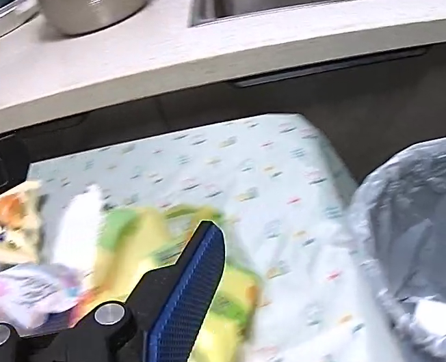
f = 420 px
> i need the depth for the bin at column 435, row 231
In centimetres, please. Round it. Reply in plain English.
I'd say 47 cm.
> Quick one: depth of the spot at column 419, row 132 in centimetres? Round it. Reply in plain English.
Close to 66 cm.
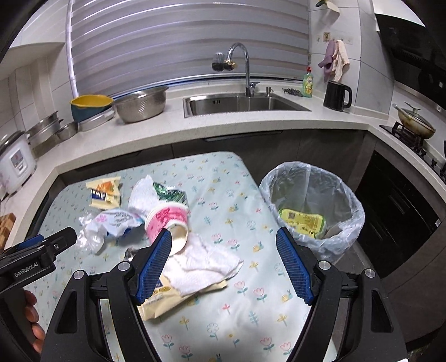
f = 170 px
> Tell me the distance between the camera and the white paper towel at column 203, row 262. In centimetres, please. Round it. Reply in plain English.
It's 22 cm away.
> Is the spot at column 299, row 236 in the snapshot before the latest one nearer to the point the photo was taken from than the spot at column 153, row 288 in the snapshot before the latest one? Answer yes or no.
no
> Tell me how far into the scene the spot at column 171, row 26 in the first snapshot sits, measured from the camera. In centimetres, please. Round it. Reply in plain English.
Close to 65 cm.
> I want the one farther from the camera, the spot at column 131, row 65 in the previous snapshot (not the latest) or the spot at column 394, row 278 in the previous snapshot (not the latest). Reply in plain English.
The spot at column 131, row 65 in the previous snapshot (not the latest).
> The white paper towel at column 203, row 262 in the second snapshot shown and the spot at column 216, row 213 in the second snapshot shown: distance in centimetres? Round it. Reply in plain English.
About 13 cm.
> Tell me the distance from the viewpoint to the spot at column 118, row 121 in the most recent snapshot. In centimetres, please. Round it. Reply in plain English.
Maybe 69 cm.
